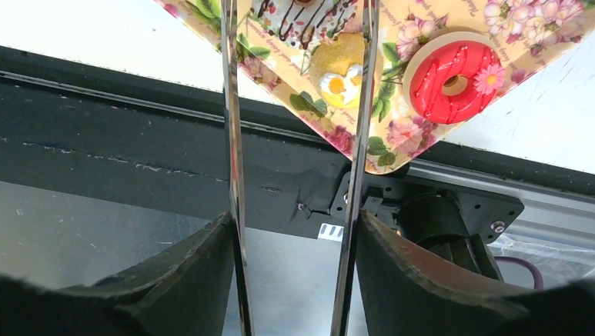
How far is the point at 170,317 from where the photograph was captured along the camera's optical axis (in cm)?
6.9

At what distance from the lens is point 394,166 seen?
1.010 ft

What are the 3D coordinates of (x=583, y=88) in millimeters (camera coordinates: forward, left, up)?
(269, -233, 65)

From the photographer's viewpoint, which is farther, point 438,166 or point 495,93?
point 438,166

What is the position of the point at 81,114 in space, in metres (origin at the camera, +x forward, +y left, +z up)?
(0.313, 0.204, 0.050)

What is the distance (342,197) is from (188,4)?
0.226 m

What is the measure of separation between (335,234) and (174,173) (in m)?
0.191

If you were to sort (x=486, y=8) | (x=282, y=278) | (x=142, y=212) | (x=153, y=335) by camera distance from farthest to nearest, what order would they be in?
(x=282, y=278) → (x=142, y=212) → (x=486, y=8) → (x=153, y=335)

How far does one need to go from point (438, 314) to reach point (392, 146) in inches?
10.30

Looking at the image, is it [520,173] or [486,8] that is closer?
[486,8]

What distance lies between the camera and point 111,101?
12.12 inches

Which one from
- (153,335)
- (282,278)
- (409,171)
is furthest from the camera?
(282,278)

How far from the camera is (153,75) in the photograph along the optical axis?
281 millimetres

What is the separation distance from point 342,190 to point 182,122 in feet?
0.563

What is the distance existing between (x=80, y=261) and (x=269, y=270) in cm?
26.7

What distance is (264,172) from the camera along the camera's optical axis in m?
0.344

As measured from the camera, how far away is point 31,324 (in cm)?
3.7

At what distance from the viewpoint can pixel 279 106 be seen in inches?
11.79

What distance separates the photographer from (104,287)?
60mm

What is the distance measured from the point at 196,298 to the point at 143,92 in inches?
10.27

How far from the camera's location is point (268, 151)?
329mm

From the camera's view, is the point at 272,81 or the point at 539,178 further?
the point at 539,178

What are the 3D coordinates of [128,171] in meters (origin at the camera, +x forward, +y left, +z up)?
(0.352, 0.180, -0.004)
